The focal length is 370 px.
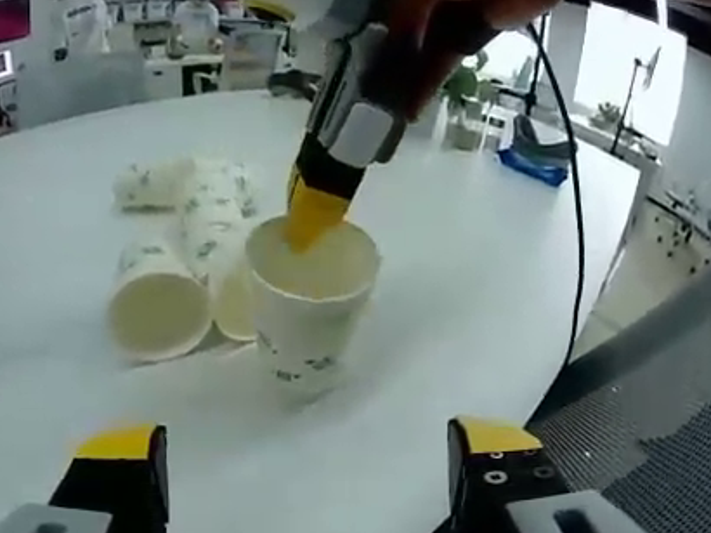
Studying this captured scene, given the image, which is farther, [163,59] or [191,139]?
[163,59]

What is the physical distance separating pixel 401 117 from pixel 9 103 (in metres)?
3.72

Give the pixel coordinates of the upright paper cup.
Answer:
[306, 296]

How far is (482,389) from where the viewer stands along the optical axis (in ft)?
0.86

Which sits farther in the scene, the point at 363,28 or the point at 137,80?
the point at 137,80

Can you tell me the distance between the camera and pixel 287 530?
159 mm

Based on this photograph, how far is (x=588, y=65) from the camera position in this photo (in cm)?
399.3

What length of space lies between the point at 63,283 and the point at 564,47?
6213 millimetres

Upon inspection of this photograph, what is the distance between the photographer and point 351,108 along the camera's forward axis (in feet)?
0.51

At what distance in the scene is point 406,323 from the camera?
12.29 inches

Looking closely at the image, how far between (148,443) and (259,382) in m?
0.15

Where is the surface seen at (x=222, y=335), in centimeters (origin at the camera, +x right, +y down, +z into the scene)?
(-10.0, 5.4, 26.5)

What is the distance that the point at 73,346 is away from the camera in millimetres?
219

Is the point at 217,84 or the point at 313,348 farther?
the point at 217,84

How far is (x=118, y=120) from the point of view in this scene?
29.39 inches

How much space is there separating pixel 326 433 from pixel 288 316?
8.7 cm

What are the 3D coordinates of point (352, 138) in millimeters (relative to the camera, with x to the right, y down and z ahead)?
(0, -59, 163)

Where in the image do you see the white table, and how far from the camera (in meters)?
(2, 344), 0.193 meters

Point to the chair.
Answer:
[692, 414]

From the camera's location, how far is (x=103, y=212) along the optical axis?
377 mm
